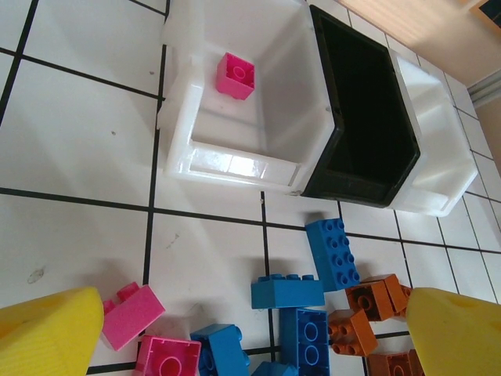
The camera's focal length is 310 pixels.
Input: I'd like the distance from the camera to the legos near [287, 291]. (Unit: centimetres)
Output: 22.5 cm
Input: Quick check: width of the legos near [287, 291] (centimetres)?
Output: 2.1 cm
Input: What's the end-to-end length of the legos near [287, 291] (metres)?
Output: 0.056 m
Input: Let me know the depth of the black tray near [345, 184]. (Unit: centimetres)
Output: 29.0 cm
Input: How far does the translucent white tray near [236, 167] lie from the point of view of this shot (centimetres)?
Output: 23.1 cm
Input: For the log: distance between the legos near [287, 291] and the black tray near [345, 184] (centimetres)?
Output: 12.0 cm
